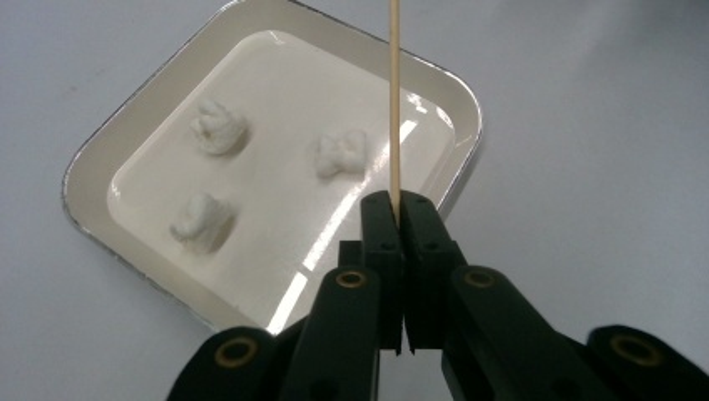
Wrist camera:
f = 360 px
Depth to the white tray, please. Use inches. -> Around 7.8 inches.
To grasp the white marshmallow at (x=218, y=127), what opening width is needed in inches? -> Around 0.8 inches.
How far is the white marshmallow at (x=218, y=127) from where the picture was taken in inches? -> Around 6.5 inches.
